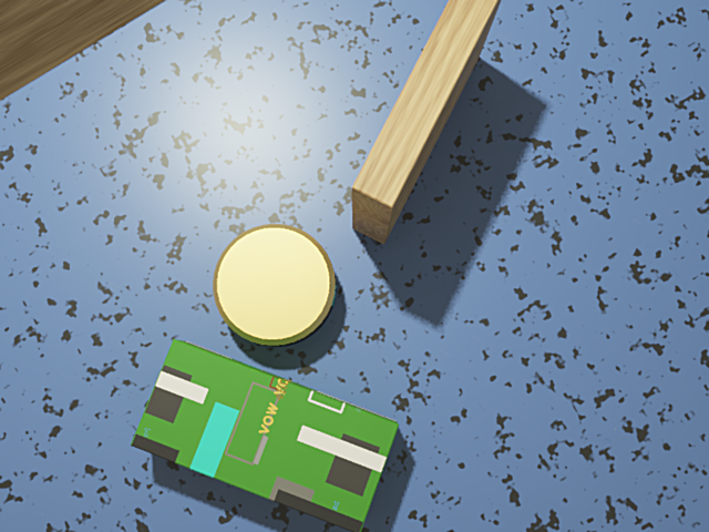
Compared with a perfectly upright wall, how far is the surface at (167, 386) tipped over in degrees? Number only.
90

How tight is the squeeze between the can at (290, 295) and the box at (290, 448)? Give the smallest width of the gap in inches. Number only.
0.6

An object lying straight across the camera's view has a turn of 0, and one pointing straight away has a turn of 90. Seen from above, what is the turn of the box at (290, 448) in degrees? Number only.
20

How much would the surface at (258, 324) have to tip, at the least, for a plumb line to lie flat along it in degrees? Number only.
90

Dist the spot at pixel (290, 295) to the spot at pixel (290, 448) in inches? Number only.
4.0

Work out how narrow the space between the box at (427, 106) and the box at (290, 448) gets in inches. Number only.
4.6

